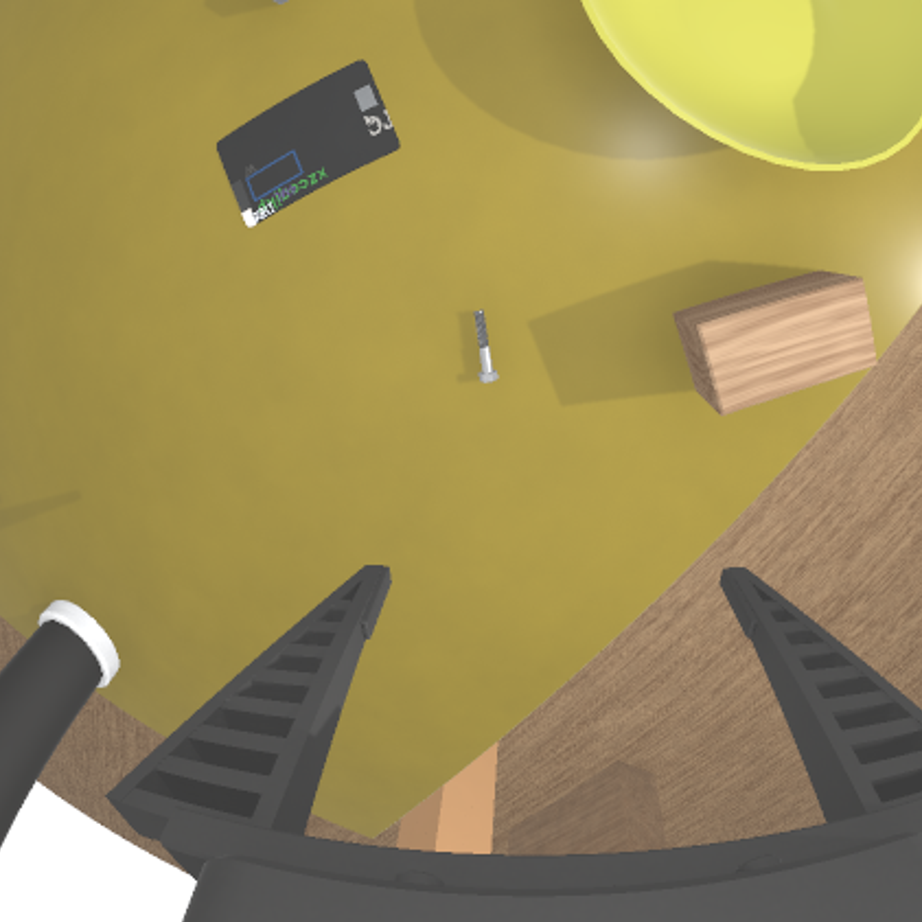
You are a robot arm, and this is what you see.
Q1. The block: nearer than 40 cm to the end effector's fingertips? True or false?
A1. True.

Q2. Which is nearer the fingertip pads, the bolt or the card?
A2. The bolt.

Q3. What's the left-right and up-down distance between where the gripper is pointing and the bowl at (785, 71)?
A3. Right: 11.4 cm / up: 17.5 cm.

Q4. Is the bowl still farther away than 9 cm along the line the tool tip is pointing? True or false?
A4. True.

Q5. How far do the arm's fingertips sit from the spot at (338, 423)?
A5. 19.2 cm.

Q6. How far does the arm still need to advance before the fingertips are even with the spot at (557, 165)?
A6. 15.5 cm.

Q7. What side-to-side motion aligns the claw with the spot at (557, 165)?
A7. Right: 0.6 cm.

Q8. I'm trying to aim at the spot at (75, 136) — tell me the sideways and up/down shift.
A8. Left: 27.0 cm / up: 18.5 cm.

